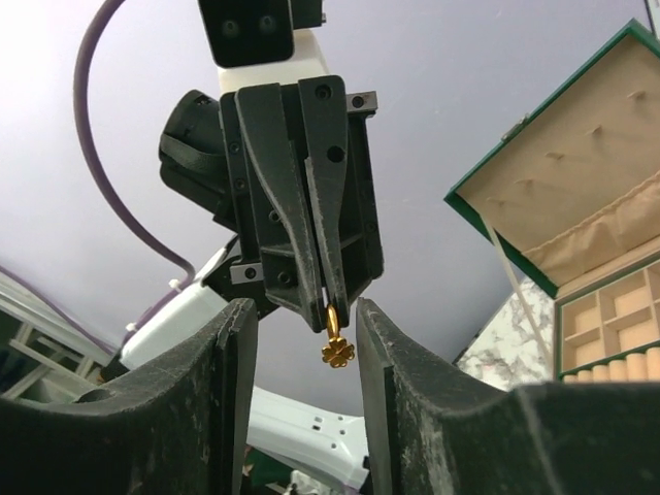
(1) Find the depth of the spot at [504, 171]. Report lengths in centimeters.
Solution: 46.7cm.
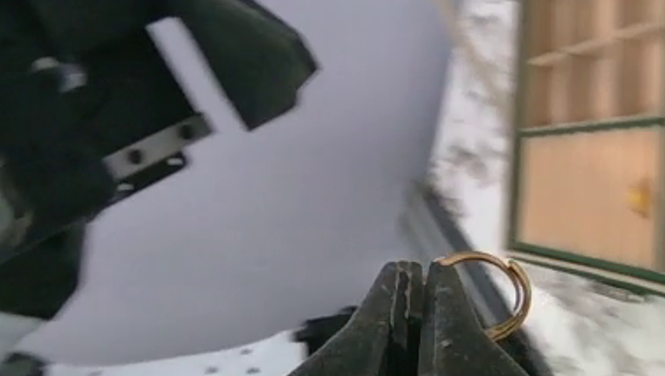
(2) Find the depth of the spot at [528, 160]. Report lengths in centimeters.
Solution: 43.4cm.
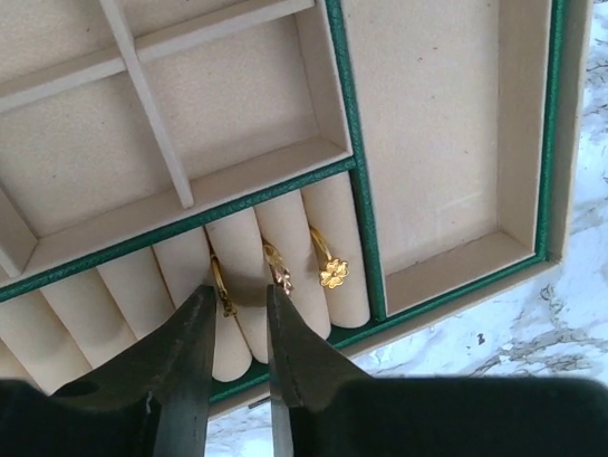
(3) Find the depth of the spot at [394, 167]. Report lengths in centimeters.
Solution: 16.5cm.
